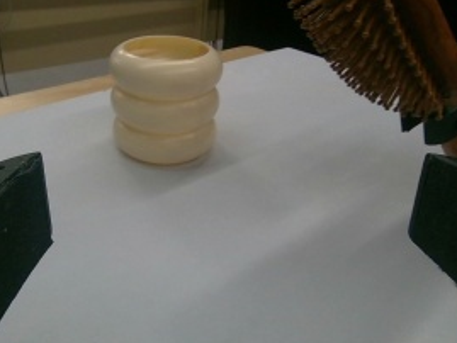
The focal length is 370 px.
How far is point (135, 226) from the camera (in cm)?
28.1
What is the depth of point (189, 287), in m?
0.235
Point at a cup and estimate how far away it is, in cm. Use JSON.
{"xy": [165, 99], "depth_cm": 31.0}
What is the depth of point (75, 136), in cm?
39.0
